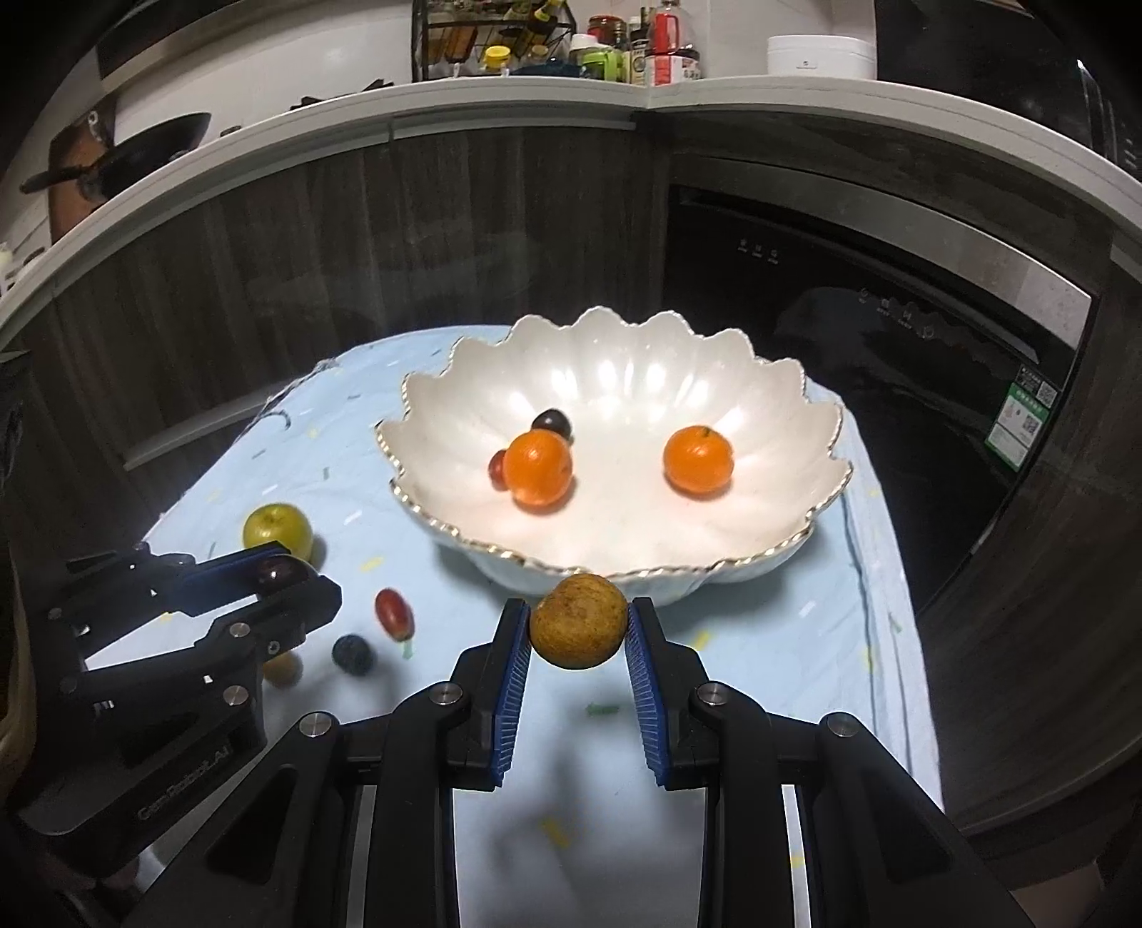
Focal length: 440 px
If the gripper traveled in a straight line from the camera to each object, which trip would be longer, the red grape tomato at (395,612) or the brown round fruit at (579,622)?
the red grape tomato
Would you need to subtract from the blueberry at (354,655)'s x-coordinate to reach the centre's x?
no
